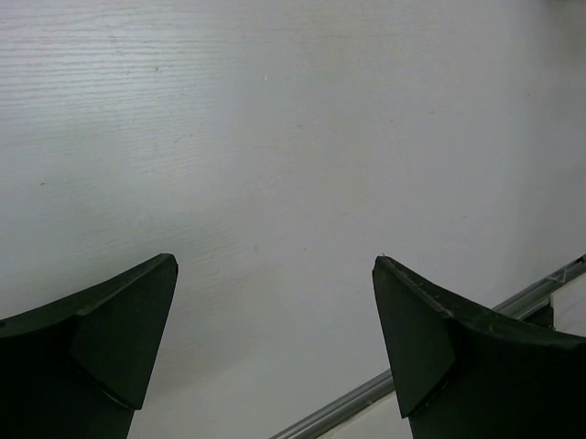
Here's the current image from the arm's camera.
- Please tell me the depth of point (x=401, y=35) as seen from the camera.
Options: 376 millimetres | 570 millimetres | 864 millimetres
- 376 millimetres
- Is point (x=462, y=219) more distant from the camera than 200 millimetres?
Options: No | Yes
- Yes
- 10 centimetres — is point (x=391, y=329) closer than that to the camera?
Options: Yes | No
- No
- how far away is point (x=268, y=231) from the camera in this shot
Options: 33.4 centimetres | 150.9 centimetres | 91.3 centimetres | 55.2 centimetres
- 33.4 centimetres
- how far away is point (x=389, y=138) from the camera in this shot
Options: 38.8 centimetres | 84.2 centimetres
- 38.8 centimetres
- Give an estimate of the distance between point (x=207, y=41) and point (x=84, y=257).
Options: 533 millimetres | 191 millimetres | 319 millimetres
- 191 millimetres
